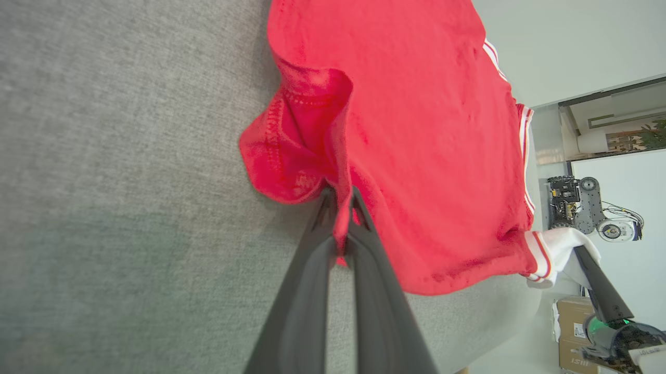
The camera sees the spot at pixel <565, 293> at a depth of 2222 millimetres.
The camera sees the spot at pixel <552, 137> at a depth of 2838 millimetres.
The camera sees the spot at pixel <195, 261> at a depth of 101 millimetres.
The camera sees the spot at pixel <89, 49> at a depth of 82 millimetres.
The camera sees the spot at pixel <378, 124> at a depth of 175 millimetres.
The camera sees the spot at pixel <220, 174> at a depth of 108 millimetres.
